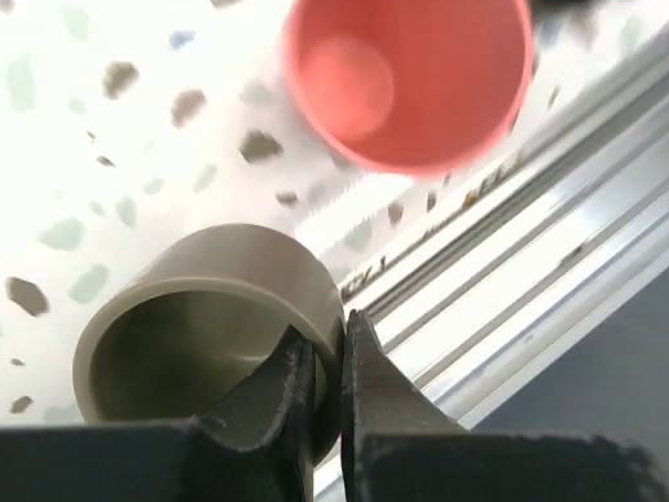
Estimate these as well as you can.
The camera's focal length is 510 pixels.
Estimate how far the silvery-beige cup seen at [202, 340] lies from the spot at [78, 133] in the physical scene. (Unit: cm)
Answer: 13.0 centimetres.
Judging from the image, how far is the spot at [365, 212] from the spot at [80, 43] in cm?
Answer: 15.2 centimetres.
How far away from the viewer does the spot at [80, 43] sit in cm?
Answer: 22.7 centimetres.
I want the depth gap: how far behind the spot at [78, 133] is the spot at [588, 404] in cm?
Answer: 7.1 centimetres.
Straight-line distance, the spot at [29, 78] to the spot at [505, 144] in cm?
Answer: 23.2 centimetres.
